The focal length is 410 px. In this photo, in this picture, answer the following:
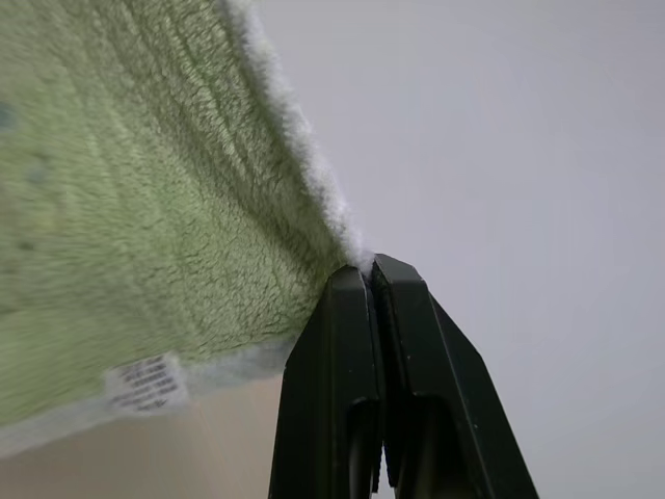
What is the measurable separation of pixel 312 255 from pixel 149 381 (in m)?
0.057

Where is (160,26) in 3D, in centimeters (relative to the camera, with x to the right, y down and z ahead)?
(-3.7, -4.9, 9.0)

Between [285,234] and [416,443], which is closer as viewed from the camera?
[416,443]

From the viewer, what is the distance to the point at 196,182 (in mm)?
99

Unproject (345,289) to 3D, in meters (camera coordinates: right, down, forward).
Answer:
(0.003, 0.008, 0.077)

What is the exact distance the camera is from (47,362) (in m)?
0.116

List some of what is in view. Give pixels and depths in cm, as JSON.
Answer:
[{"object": "small white label", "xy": [144, 382], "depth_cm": 10.9}]

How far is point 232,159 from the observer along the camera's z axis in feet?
0.310

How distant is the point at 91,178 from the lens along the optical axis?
0.100 meters

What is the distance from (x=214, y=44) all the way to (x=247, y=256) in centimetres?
4.8

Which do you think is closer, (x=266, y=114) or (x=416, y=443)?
(x=416, y=443)

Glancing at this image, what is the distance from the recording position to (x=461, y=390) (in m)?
0.062

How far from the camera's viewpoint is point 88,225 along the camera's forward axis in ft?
0.335

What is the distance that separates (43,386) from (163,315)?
0.154ft

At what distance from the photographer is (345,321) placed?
0.070m

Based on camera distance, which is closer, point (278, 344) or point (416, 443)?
point (416, 443)

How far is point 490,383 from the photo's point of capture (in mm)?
65
